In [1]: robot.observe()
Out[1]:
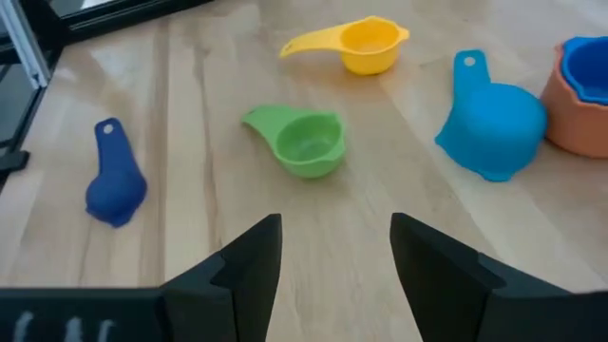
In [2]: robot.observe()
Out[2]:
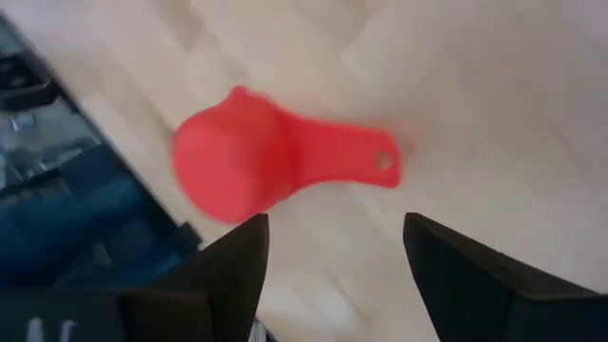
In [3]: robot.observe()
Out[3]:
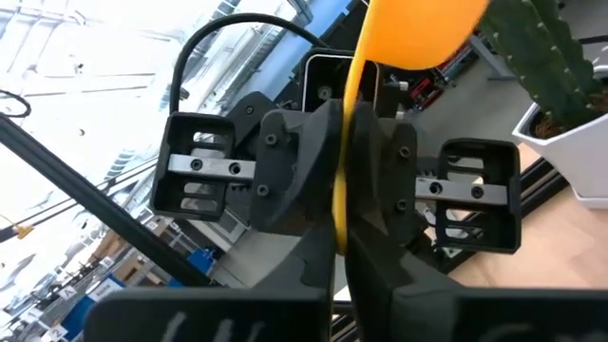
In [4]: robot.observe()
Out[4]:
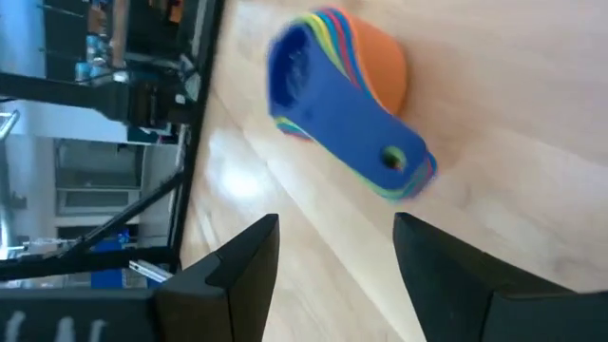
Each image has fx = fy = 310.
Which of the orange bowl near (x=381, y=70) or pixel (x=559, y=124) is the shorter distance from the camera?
pixel (x=559, y=124)
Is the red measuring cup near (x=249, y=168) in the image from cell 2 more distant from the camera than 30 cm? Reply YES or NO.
NO
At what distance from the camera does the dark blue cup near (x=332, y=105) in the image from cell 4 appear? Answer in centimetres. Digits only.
15.9
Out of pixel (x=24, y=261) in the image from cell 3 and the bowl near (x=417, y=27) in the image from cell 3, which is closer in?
bowl near (x=417, y=27) in the image from cell 3
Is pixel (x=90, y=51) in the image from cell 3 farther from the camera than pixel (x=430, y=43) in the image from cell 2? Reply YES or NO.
YES
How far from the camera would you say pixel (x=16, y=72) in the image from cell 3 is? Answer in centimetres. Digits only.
245.1
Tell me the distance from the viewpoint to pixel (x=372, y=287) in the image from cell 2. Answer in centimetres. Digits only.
20.7
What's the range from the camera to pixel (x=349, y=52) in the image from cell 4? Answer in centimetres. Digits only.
16.5
